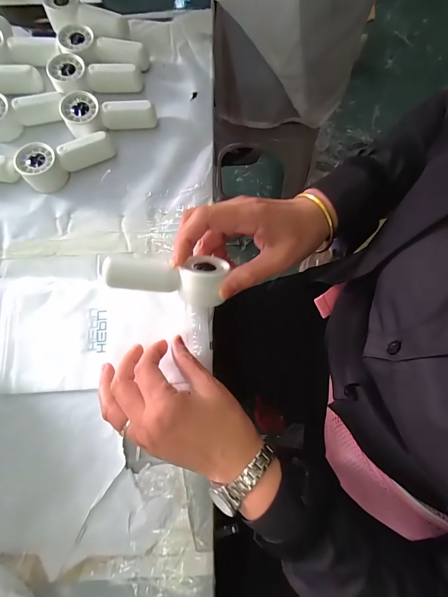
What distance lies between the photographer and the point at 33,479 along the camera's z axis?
0.309 m

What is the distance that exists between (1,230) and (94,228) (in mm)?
110

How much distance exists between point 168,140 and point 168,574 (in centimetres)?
48.6

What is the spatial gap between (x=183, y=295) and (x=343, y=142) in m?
1.260

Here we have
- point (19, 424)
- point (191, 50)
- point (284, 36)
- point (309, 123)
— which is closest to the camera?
point (19, 424)

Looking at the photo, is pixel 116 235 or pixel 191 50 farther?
pixel 191 50

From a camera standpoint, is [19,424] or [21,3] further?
[21,3]

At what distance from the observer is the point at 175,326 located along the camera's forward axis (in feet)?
1.101

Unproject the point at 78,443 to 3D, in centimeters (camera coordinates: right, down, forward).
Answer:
(-15.2, 15.1, 31.6)

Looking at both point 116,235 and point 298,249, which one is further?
point 116,235

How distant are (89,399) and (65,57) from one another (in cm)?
42.3

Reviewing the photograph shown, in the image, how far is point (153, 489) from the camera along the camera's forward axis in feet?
0.994

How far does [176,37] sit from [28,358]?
18.45 inches

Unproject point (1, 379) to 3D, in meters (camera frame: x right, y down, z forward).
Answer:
(-0.241, 0.089, 0.333)

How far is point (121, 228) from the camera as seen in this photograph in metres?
0.374

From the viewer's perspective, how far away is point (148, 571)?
0.289 metres

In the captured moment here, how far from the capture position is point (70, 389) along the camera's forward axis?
32.9 cm

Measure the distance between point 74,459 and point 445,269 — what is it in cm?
36.7

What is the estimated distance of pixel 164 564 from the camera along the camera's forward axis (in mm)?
291

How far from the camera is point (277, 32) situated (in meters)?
0.505

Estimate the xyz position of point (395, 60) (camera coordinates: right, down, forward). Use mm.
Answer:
(680, -942, 1207)

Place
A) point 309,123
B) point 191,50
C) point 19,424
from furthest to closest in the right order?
point 309,123 → point 191,50 → point 19,424

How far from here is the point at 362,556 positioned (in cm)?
22.1
